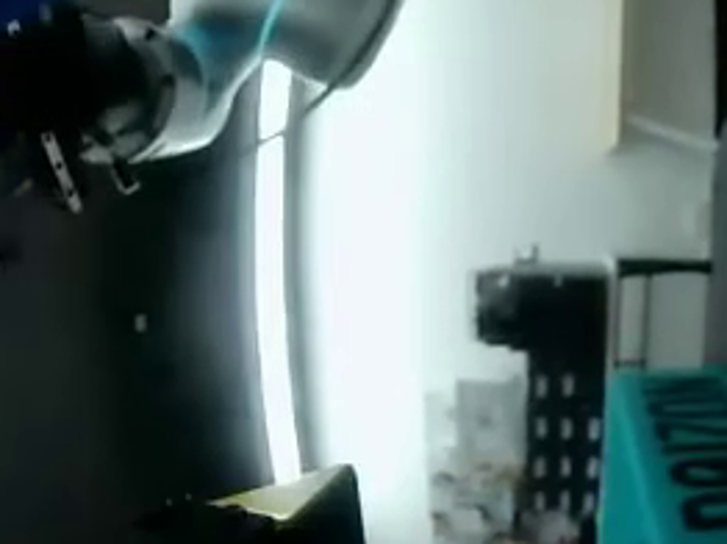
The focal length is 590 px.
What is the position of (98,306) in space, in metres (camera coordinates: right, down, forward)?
(-1.440, 0.182, 2.899)

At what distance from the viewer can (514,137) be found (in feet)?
9.610

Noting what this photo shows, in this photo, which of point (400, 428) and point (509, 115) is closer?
point (509, 115)

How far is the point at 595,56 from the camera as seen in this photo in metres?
2.739

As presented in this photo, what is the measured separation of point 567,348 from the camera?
8.726 feet

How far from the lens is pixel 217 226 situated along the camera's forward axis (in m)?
3.285

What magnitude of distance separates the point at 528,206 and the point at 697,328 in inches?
44.36

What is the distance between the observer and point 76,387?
2.709 meters

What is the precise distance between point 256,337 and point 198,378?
672 mm

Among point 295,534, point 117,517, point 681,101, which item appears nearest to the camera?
point 295,534

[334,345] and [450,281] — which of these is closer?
[450,281]

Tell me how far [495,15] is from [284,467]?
2758mm

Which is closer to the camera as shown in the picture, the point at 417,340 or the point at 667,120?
the point at 667,120

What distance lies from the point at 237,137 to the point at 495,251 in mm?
1547

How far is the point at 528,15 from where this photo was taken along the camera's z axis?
2.838 m

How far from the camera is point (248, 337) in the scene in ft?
10.184

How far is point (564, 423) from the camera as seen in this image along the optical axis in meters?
2.698

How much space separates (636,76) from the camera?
268.9 centimetres

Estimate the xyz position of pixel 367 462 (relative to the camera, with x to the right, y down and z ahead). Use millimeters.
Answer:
(-24, 1156, 3514)

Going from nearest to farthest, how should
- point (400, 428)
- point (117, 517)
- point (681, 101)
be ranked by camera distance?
point (681, 101) → point (117, 517) → point (400, 428)

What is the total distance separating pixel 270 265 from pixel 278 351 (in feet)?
1.540

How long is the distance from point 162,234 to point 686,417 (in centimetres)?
328.4

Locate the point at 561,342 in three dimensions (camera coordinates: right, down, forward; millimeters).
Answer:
(935, 344, 2666)
